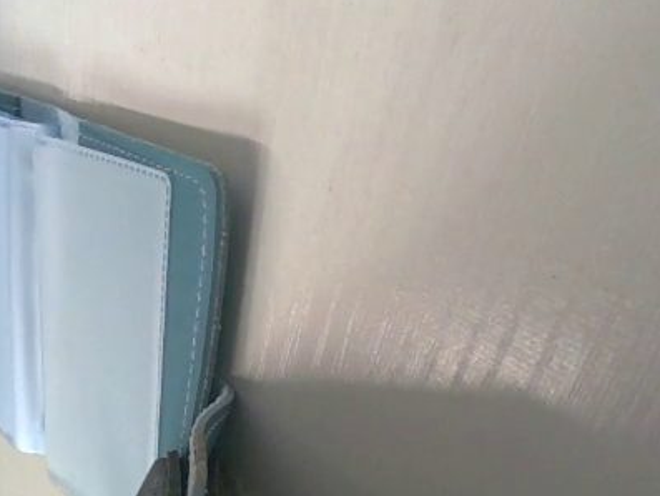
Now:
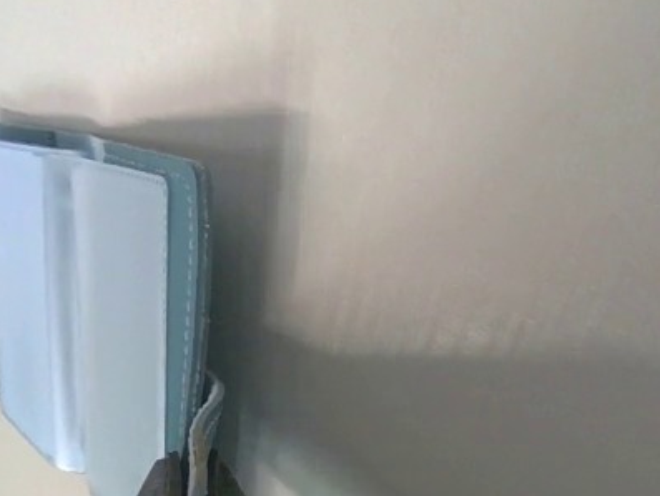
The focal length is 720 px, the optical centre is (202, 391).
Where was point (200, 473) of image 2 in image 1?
on the gripper
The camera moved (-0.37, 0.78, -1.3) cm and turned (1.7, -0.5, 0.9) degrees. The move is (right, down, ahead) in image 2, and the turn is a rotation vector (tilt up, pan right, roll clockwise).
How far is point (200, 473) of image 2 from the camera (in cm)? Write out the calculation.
In image 1: it moves with the camera, so can't triangulate
Depth: about 13.1 cm
